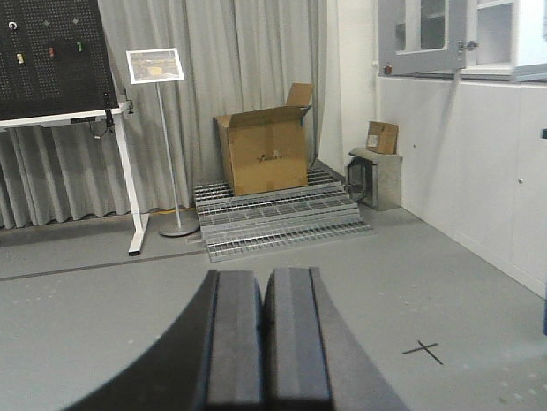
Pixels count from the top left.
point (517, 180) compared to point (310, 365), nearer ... point (310, 365)
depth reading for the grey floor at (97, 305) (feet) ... 7
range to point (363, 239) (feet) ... 8
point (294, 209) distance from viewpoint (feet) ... 9
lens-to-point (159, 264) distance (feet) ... 8
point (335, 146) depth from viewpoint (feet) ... 11
